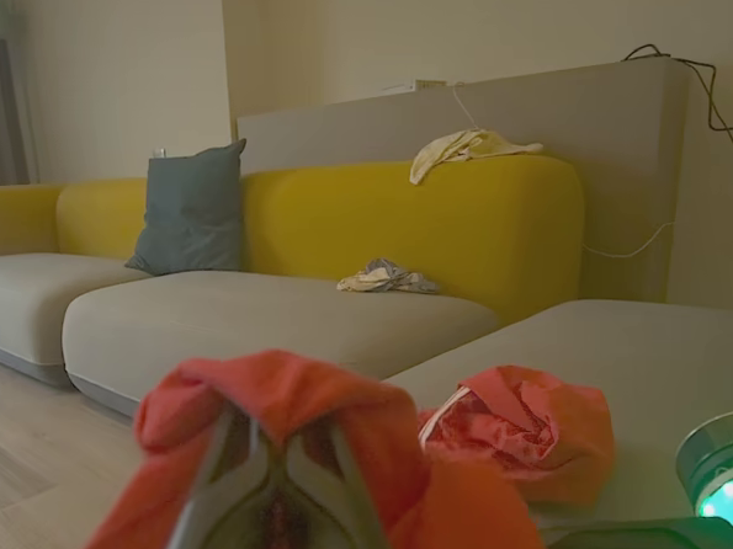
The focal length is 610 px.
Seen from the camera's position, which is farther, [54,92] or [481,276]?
[54,92]

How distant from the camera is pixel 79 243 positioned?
2537mm

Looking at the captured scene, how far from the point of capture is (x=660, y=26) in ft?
5.601

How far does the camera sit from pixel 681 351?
0.953m

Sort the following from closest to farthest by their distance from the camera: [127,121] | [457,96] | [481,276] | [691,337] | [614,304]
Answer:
[691,337] < [614,304] < [481,276] < [457,96] < [127,121]

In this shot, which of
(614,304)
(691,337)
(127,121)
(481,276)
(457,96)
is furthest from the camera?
(127,121)

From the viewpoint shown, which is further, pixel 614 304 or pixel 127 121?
pixel 127 121

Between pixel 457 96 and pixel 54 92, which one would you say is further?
pixel 54 92

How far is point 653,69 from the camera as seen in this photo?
1.447 meters

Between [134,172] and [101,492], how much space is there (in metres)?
1.945

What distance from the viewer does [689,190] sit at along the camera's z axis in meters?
1.674

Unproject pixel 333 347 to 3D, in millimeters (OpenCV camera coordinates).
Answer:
(-61, 131, 1066)

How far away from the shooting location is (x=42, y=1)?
3.052m

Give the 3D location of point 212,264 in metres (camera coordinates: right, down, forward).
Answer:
(-0.479, -0.032, 1.842)

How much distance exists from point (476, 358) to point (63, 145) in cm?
298.0

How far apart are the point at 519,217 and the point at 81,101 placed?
8.157ft

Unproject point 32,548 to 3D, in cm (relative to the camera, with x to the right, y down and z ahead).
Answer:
(-61.1, 50.3, 100.9)

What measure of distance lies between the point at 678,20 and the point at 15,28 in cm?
326.1

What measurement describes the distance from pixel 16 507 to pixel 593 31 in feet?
6.252

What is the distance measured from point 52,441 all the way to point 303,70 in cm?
170.5

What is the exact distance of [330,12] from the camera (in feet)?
7.750

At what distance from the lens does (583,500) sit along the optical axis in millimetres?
508

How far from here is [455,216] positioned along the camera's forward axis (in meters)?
1.483
